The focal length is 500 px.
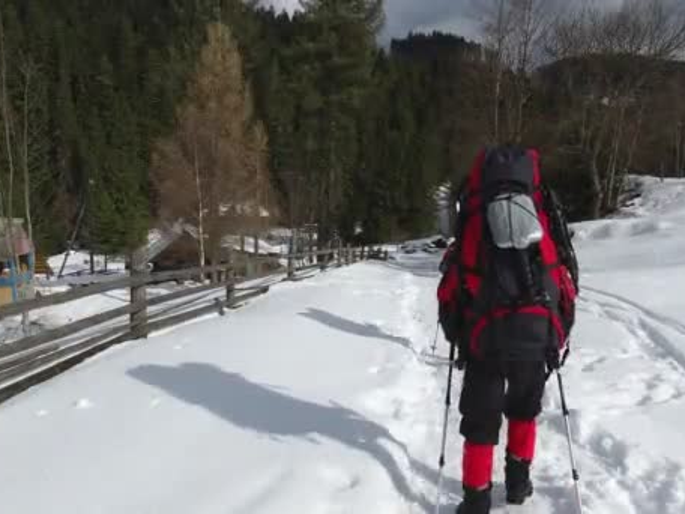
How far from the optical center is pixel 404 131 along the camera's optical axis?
75.8m

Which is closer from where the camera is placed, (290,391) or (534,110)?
(290,391)

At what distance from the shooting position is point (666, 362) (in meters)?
4.99

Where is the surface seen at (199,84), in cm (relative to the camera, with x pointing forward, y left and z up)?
(2057, 585, 704)

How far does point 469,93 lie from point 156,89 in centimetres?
4252

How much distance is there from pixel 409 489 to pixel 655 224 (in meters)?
19.8

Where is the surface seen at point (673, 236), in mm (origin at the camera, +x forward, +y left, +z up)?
(16904, -11641, 713)

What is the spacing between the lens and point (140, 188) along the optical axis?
178 ft

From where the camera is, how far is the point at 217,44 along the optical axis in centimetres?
2079

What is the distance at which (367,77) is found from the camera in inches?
1052

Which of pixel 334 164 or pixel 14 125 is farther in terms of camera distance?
pixel 334 164

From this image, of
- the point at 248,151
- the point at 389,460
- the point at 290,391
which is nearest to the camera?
the point at 389,460

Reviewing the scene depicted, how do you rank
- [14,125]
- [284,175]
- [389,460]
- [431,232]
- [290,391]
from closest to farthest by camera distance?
1. [389,460]
2. [290,391]
3. [14,125]
4. [284,175]
5. [431,232]

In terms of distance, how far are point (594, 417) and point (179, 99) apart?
24.5 meters

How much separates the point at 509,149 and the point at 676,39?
26515 millimetres

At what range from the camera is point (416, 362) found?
544 cm

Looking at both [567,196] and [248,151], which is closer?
[248,151]

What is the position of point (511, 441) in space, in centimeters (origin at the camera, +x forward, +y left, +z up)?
(277, -96, -104)

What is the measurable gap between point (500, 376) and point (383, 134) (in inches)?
2787

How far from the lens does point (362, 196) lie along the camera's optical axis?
177 ft

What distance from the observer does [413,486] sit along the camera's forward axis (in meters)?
2.97

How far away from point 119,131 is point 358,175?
29549 mm

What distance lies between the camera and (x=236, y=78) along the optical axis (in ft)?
68.5
